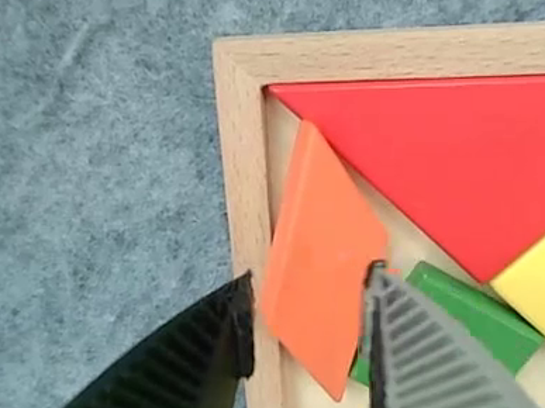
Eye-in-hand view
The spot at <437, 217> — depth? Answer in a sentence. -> From where the picture was taken, the spot at <437, 217> is about 142 mm away.
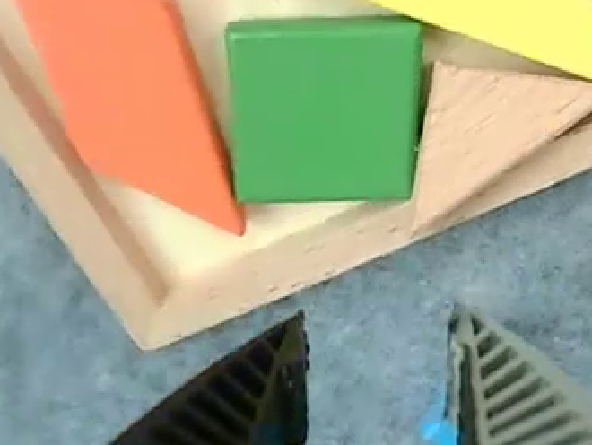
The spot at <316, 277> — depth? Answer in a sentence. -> From where the picture was taken, the spot at <316, 277> is about 170 mm away.
